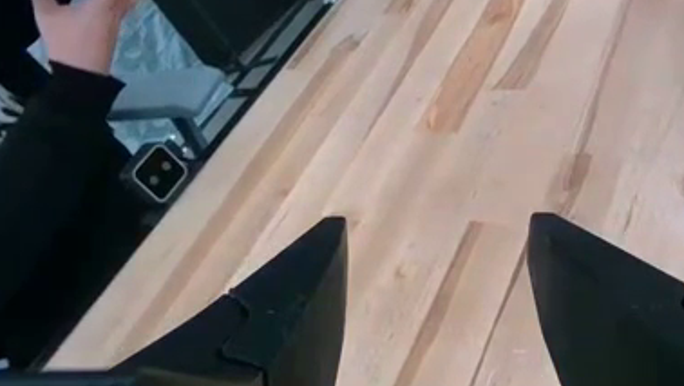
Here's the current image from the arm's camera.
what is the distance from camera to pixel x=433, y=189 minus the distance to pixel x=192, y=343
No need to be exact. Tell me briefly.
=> The range offset of pixel x=433, y=189 beyond pixel x=192, y=343 is 14 inches.
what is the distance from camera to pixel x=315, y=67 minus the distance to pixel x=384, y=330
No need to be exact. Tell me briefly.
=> The range offset of pixel x=315, y=67 beyond pixel x=384, y=330 is 11 inches.
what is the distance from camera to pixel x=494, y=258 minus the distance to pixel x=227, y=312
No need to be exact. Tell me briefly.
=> The range offset of pixel x=494, y=258 beyond pixel x=227, y=312 is 11 inches.
